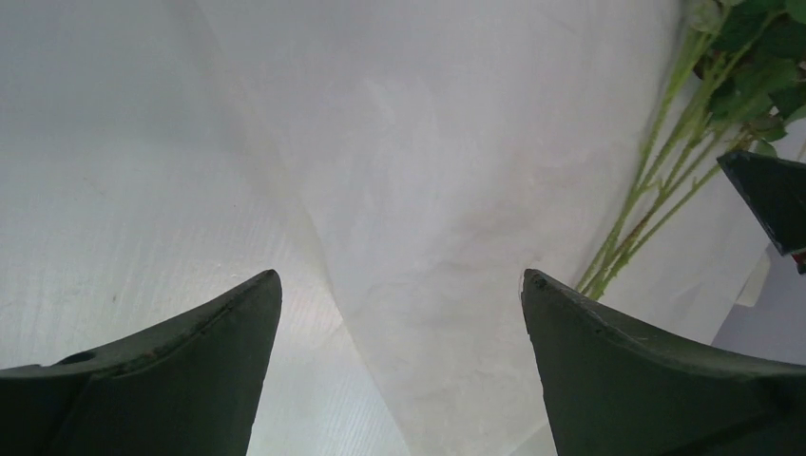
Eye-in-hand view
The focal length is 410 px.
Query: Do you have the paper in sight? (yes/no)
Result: yes
